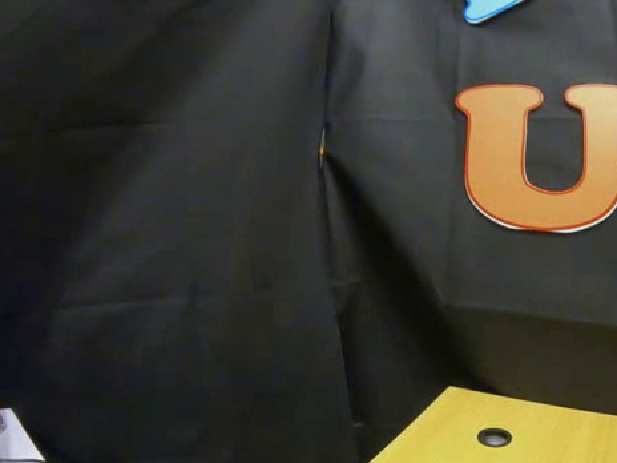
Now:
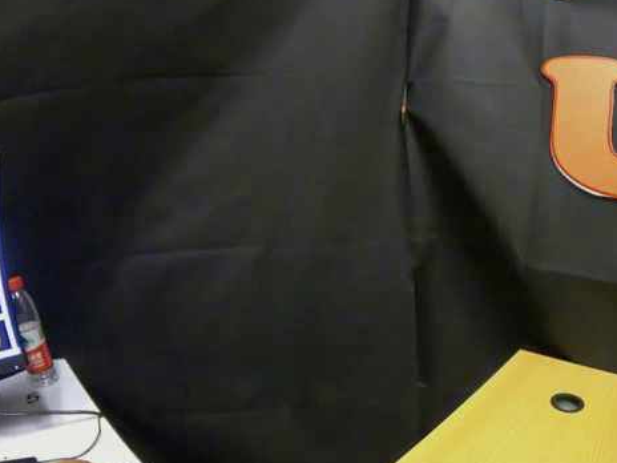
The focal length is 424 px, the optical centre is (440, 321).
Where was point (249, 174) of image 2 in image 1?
[171, 224]
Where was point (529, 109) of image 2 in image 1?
[444, 144]
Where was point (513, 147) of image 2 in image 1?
[428, 184]
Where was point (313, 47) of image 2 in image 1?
[231, 91]
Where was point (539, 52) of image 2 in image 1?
[453, 83]
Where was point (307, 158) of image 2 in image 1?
[227, 205]
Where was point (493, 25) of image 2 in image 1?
[409, 61]
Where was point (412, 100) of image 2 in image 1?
[330, 141]
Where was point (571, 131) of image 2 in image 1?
[484, 163]
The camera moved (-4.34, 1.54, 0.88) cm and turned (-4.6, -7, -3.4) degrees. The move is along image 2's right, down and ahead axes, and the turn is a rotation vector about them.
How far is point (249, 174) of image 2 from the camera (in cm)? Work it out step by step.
Match in image 1: (171, 224)
Lens distortion: too large to triangulate
Estimated depth ≈ 56.2 cm
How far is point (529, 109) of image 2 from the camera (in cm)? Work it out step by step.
Match in image 1: (444, 144)
Lens distortion: too large to triangulate
Estimated depth ≈ 62.0 cm
